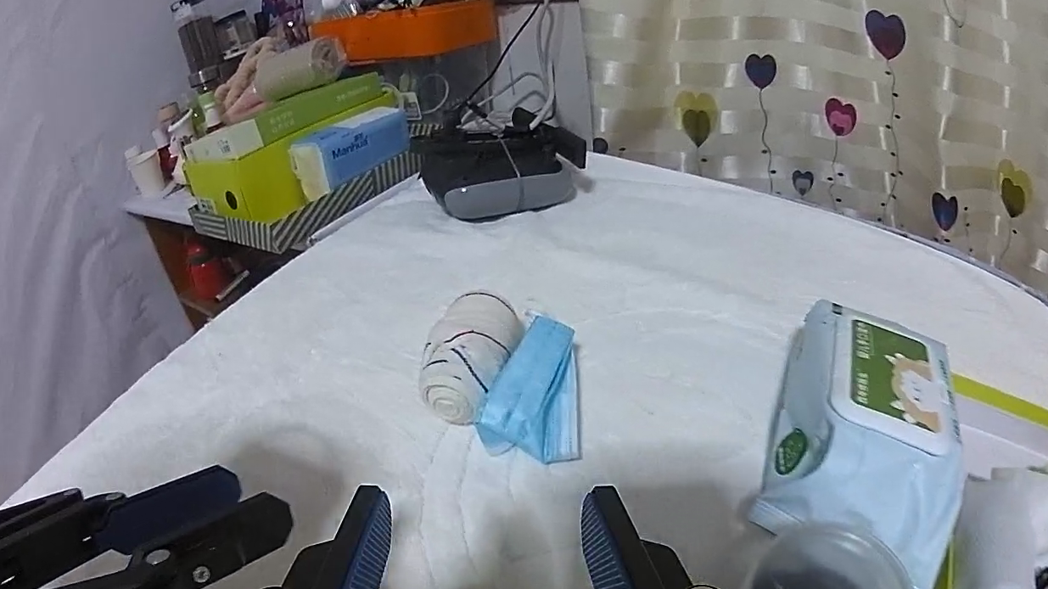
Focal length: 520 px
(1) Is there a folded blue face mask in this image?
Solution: yes
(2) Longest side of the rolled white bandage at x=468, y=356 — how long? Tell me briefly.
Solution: Roughly 7.8 cm at its longest.
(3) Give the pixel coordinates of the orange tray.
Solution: x=405, y=30
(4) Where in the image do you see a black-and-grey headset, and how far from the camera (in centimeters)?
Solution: x=498, y=174, 45.2 cm
